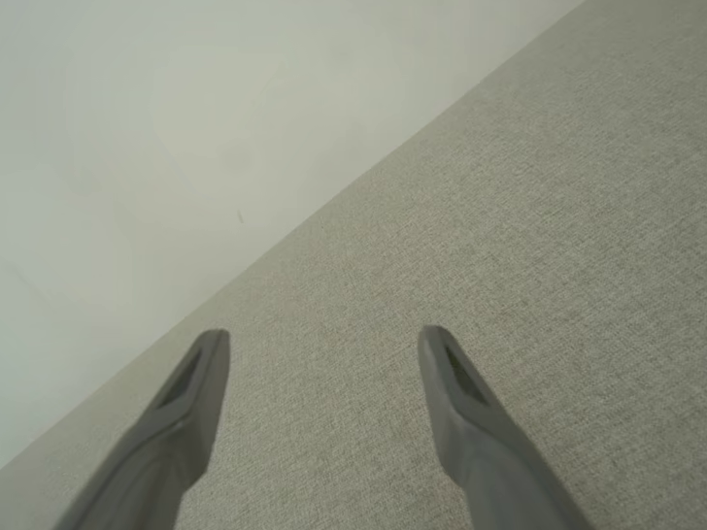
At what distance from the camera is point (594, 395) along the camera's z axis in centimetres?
16.3

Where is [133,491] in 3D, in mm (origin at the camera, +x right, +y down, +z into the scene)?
(-33, 34, 67)

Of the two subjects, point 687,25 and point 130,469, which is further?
point 687,25

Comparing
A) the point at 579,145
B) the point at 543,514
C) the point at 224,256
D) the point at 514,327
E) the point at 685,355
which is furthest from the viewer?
the point at 224,256

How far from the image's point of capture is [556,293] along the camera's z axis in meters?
0.201

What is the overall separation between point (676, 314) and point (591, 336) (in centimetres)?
2.8

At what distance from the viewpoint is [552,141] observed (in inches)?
11.09

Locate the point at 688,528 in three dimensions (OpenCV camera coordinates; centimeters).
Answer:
(9.3, 7.3, 12.3)

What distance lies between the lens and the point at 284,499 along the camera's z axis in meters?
0.208

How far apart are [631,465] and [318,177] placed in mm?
522

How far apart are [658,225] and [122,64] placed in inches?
21.58

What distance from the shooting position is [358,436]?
0.682 feet

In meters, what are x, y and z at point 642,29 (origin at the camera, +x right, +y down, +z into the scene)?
(0.182, -0.147, 0.321)

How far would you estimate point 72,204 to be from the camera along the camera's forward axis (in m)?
0.595

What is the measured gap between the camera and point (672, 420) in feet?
0.471

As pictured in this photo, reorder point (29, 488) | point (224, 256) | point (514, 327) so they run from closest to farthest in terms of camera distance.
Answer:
point (514, 327) < point (29, 488) < point (224, 256)

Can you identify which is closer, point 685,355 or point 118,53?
point 685,355

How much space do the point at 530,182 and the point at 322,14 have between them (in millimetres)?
383

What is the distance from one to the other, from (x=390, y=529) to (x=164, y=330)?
1.921ft

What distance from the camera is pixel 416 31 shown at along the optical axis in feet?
1.852

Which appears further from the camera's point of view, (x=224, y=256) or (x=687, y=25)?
(x=224, y=256)

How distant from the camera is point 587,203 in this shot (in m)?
0.227

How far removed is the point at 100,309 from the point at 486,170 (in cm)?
57.4
